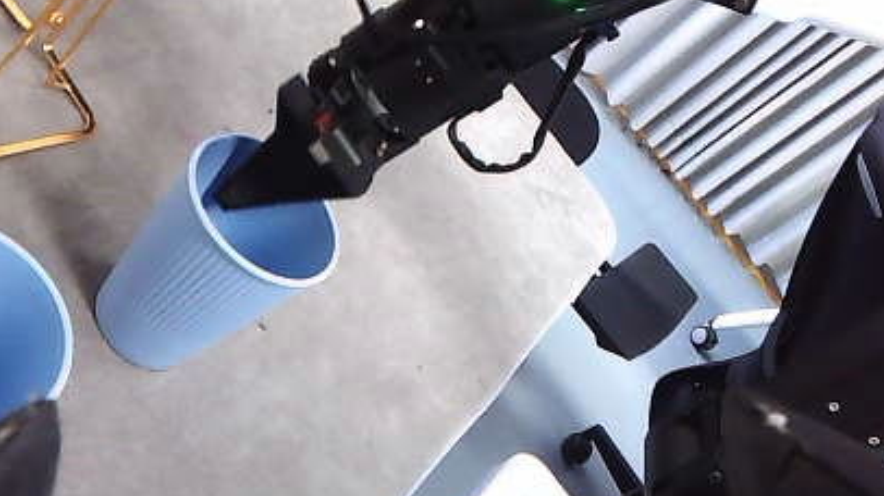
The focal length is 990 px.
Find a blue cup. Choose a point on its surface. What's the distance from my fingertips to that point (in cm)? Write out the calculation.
Where the fingertips would meet: at (392, 426), depth ≈ 13.3 cm
Blue cup: at (205, 268), depth ≈ 41.5 cm
Ahead = object depth − fingertip depth = 41.5 − 13.3 = 28.2 cm
Right of the fingertips ≈ -7.9 cm
Down from the fingertips ≈ -1.0 cm
Distance = √(ahead² + right² + down²) = √(28.2² + (-7.9)² + (-1.0)²) = 29.3 cm
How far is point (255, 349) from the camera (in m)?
0.543
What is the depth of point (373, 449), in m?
0.560
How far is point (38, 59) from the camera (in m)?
0.559
